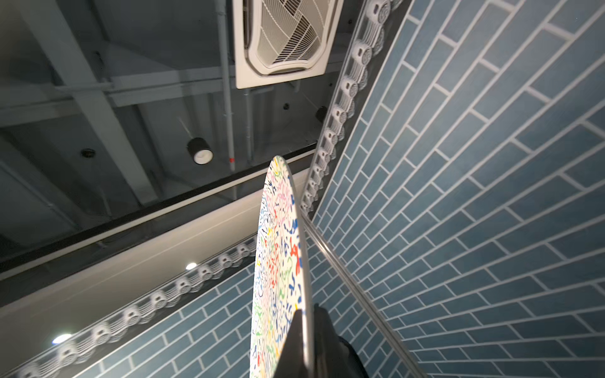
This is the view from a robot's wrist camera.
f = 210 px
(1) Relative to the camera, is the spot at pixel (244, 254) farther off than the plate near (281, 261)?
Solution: Yes.
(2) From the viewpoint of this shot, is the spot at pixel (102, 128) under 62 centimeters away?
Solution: No.
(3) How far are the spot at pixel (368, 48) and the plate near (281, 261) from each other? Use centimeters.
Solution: 53.3 centimeters or so.
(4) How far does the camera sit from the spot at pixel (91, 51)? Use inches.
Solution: It's about 56.9 inches away.
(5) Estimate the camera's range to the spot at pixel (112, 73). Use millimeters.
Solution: Roughly 1408 millimeters from the viewpoint.
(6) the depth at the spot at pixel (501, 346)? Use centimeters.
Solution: Looks like 52.0 centimeters.
